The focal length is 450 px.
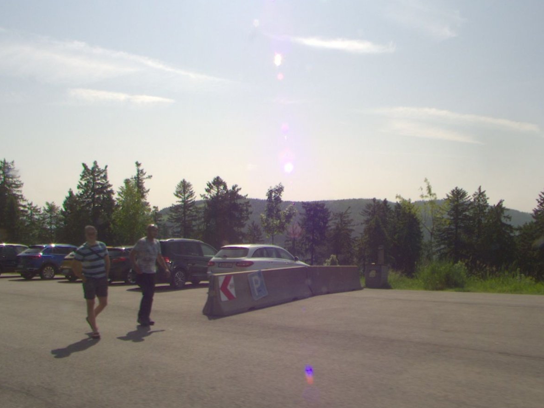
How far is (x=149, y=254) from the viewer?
8260mm

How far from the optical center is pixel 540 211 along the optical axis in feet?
253

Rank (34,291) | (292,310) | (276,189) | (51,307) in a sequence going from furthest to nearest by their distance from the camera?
(276,189)
(34,291)
(51,307)
(292,310)

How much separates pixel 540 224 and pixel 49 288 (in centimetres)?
8200

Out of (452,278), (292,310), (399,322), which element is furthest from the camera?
(452,278)

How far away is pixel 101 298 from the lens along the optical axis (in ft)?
24.7

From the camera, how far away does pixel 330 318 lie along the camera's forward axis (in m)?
8.69

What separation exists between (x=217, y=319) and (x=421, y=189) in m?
12.4

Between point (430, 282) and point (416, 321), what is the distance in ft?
28.5

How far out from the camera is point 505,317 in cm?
867

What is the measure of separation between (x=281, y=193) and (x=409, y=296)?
9648 millimetres

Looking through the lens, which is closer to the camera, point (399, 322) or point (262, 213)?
point (399, 322)

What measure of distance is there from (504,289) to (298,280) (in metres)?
7.58

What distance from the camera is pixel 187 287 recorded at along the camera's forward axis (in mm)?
15839

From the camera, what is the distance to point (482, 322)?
8.12 metres

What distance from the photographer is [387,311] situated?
31.4 ft

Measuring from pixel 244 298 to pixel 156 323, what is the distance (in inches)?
86.2

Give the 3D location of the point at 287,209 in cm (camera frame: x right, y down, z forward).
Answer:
(75, 25, 2108)

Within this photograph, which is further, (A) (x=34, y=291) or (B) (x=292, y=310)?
(A) (x=34, y=291)

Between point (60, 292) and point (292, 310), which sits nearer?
point (292, 310)

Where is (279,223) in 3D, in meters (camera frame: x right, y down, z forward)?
(0.37, 0.91, 21.32)

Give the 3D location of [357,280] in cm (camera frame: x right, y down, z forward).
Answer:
(304, 261, 1577)

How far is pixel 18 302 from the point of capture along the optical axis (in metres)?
11.5
